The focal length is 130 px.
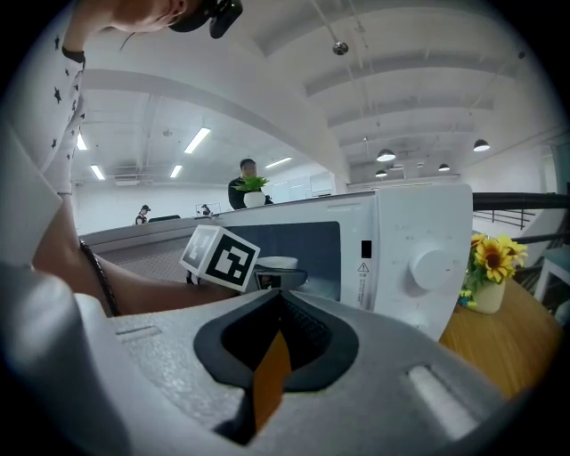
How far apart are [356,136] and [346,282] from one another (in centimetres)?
549.5

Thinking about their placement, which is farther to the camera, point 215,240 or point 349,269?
point 349,269

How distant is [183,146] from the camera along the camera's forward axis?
132.17 inches

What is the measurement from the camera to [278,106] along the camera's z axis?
163.6 cm

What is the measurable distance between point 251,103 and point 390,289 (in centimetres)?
192.4

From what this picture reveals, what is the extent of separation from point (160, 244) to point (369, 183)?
6.966 meters

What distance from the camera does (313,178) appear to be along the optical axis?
197.61 inches

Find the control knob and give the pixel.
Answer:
(433, 267)

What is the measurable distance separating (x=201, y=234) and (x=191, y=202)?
6.238 metres

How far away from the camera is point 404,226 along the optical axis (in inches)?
3.89

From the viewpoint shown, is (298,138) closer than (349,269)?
No

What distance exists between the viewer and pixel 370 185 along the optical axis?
5425 mm

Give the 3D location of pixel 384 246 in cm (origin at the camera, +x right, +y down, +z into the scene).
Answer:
(10.0, 2.0, 11.5)

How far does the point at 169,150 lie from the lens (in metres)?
3.283

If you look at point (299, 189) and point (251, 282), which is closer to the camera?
point (251, 282)

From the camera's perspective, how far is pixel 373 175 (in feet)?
17.064

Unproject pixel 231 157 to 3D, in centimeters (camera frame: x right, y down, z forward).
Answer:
(-197.6, -264.0, 464.9)

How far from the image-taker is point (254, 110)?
1.271 metres
